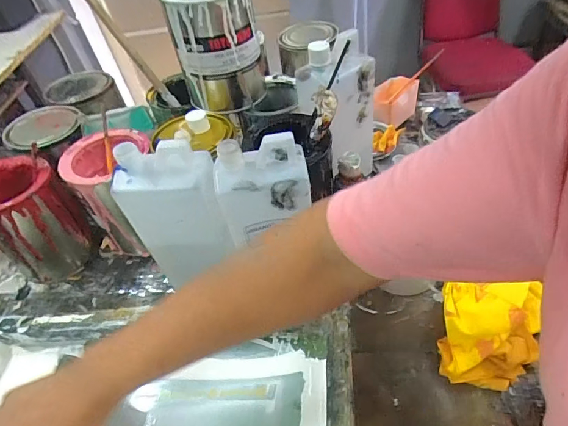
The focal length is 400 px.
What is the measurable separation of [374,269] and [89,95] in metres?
0.592

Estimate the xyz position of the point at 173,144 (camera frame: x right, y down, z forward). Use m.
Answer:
(-0.106, -0.066, 0.413)

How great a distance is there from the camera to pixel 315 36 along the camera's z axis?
718mm

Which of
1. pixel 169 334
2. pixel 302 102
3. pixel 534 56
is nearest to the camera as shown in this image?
pixel 169 334

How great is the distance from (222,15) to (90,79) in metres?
0.344

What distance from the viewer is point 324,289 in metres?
0.322

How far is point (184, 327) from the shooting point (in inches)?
12.76

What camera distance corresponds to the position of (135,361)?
32.3cm

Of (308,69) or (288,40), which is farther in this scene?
(288,40)

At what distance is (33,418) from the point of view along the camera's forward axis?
32.0 centimetres

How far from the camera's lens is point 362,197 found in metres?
0.292

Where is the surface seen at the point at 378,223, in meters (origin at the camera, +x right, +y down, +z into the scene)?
(0.068, 0.008, 0.277)

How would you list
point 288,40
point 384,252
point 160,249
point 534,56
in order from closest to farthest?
point 384,252, point 160,249, point 288,40, point 534,56

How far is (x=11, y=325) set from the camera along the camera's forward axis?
0.507 m

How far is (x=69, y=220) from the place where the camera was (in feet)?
1.887

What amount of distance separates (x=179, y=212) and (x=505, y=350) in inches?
14.87

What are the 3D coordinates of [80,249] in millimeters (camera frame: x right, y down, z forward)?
(-289, 55, 604)

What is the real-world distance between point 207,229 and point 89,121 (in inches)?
11.35

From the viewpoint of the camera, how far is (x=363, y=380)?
1.422ft

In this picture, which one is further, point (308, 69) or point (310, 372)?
point (308, 69)

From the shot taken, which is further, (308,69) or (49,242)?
(49,242)

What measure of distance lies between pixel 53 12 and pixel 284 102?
59.83 inches

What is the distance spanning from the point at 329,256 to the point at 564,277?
0.159m
